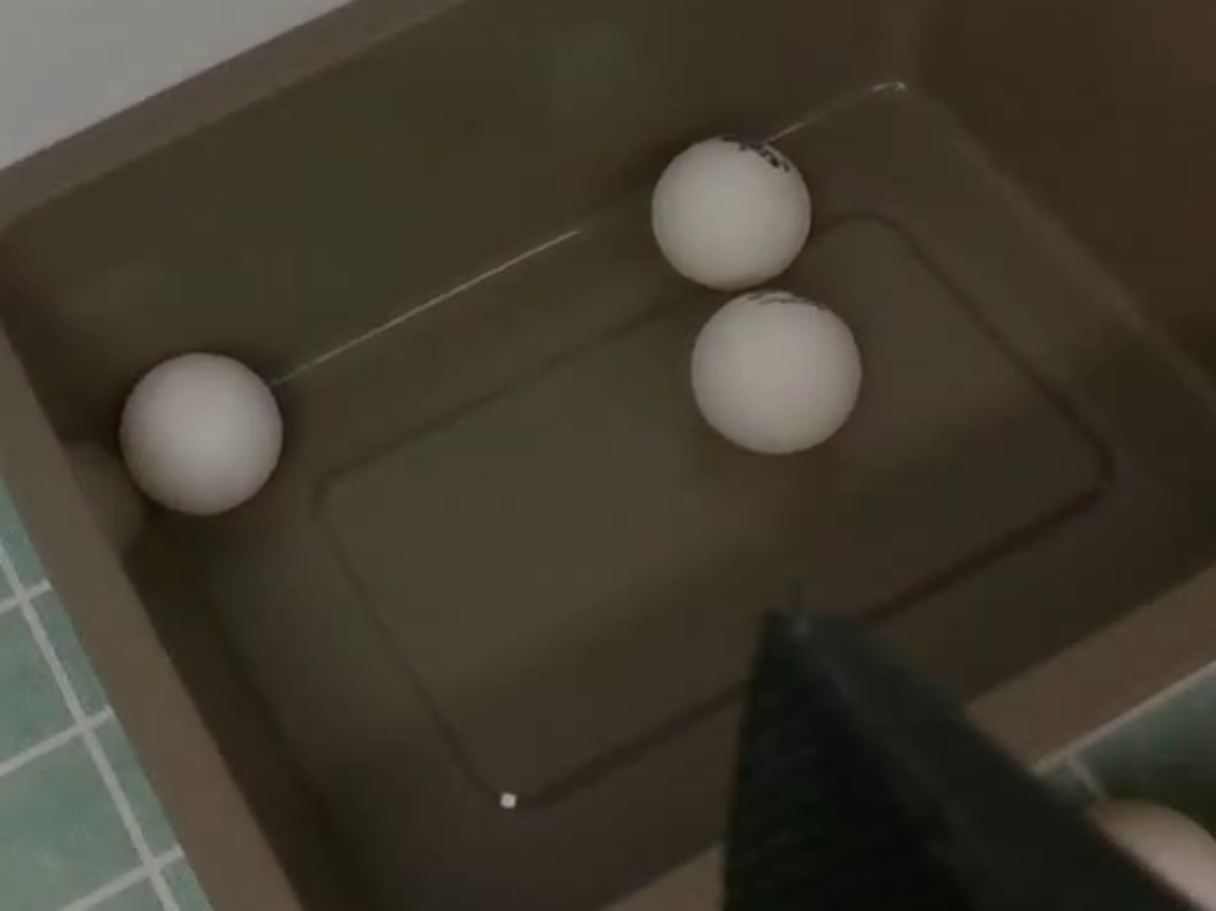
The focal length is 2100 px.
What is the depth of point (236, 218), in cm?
50.8
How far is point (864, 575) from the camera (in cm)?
50.3
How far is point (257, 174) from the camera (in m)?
0.501
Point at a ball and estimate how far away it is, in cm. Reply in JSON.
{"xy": [724, 209], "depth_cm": 52.9}
